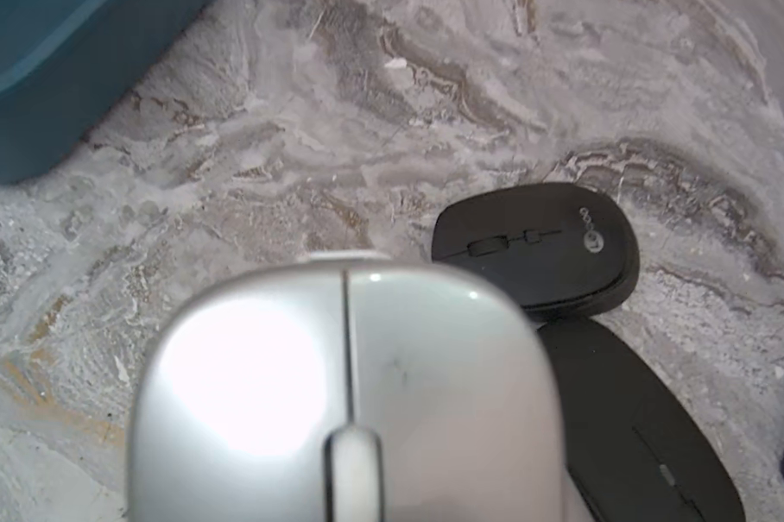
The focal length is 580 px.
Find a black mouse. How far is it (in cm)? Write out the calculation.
Location: (546, 237)
Edges: (526, 186), (543, 320)
Size in pixels = √((543 - 526)² + (320 - 186)²) = 135 px
Real size ≈ 5.9 cm
Distance from the camera = focal length × real size / size in pixels = 580 × 5.9 / 135 = 25.3 cm
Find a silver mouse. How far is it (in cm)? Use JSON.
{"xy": [350, 468], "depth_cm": 6.8}
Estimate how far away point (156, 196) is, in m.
0.275
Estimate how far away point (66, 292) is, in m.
0.253
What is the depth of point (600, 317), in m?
0.276
